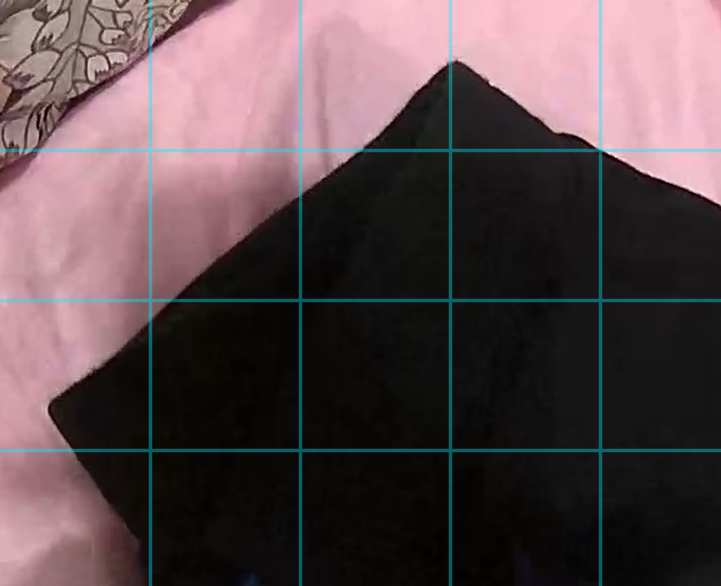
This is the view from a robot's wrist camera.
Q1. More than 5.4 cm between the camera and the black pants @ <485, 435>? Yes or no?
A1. yes

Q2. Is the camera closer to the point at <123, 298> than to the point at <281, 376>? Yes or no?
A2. no

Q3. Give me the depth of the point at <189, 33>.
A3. 16.2 cm

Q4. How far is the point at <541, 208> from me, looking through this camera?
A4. 13.0 cm

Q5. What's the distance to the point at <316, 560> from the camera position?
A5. 10.0 cm

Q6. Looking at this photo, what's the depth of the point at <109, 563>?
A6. 11.7 cm

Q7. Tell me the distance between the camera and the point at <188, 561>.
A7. 9.9 cm

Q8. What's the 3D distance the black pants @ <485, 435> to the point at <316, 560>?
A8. 3.8 cm

